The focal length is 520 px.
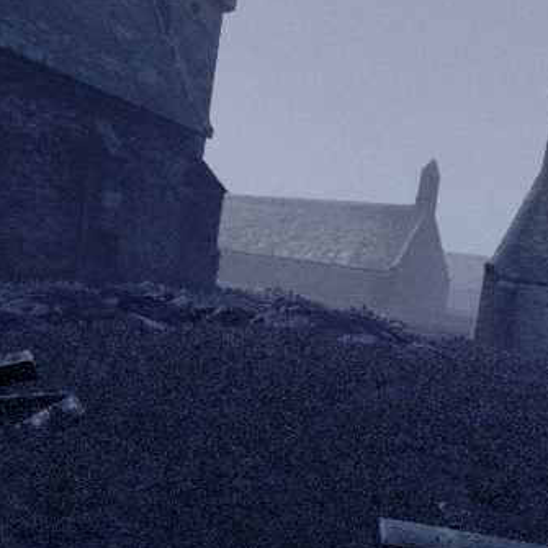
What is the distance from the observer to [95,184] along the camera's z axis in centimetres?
1876

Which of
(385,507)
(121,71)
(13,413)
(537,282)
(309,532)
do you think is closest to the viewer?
(309,532)

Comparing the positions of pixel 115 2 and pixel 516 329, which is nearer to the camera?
pixel 516 329

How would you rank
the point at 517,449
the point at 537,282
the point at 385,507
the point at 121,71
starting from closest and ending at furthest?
the point at 385,507 → the point at 517,449 → the point at 537,282 → the point at 121,71

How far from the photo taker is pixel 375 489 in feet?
11.4

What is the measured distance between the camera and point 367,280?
134 ft

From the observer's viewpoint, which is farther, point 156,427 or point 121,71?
point 121,71

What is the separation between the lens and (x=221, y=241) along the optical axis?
5101cm

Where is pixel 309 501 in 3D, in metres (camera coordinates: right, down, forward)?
(0.27, 1.60, 3.55)

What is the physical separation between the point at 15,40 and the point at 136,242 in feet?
24.1

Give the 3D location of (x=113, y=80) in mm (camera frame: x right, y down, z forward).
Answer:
(-5369, -6580, 19435)

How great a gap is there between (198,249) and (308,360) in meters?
13.8

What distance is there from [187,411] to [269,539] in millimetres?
2586

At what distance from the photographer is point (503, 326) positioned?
1903 cm

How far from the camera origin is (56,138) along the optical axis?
18067 millimetres

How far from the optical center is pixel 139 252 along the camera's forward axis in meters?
21.1

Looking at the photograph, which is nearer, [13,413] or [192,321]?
[13,413]

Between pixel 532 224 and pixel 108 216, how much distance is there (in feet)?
54.6

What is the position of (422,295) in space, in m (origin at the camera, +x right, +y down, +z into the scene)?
(13.45, 2.00, 45.33)

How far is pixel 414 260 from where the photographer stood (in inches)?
1670

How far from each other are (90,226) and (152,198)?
10.6 feet

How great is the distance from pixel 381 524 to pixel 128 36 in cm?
2234

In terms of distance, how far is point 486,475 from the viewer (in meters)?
4.60
